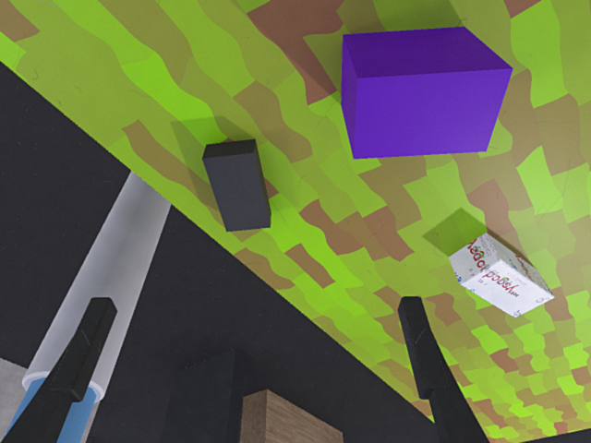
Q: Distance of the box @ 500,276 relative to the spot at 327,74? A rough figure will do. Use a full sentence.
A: The distance of the spot at 327,74 from the box @ 500,276 is about 21cm.
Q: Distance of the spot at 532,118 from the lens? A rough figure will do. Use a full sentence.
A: The camera sees the spot at 532,118 at a depth of 24cm.
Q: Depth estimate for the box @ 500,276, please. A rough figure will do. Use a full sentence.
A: By my estimate, the box @ 500,276 is 30cm from the camera.
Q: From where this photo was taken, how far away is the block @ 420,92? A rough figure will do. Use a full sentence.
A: Measured from the camera, the block @ 420,92 is 17cm away.
